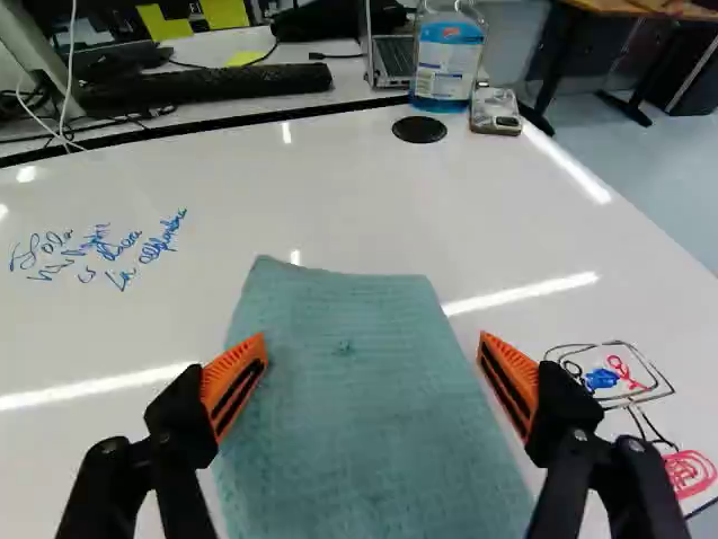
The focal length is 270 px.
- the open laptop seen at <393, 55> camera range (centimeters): 58.2
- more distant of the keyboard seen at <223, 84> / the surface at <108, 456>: keyboard seen at <223, 84>
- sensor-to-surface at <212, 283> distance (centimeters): 26.5
